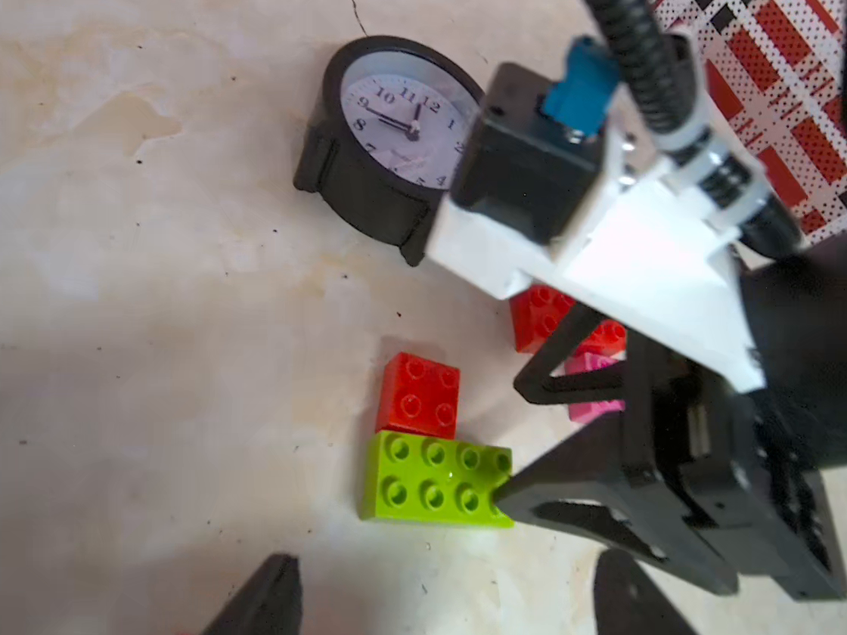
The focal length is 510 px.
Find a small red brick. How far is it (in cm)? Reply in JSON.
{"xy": [420, 391], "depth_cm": 22.7}
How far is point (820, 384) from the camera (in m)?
0.127
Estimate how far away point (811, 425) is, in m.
0.131
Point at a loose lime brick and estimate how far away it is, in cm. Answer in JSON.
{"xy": [435, 479], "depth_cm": 21.4}
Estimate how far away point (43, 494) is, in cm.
17.2
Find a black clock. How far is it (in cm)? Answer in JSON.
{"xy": [394, 139], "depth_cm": 27.2}
